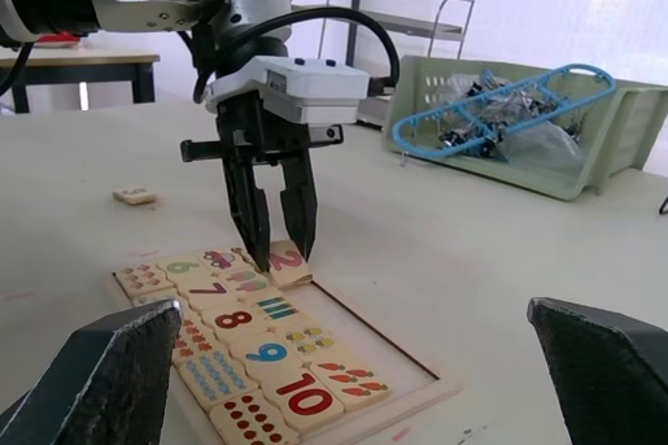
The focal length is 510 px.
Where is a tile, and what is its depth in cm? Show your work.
Pixel: (249, 423)
Opposite edges: (226, 444), (278, 410)
Apparent span = √((278 − 226)² + (444 − 410)²) = 62 px
Physical span ≈ 2.8 cm
Depth = focal length × physical span / apparent span = 510 × 2.8 / 62 = 23.0 cm
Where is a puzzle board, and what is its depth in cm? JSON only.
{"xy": [336, 413], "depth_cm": 23.1}
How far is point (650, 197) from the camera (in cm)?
55.9
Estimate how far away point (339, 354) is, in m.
0.270
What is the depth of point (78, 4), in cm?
28.9
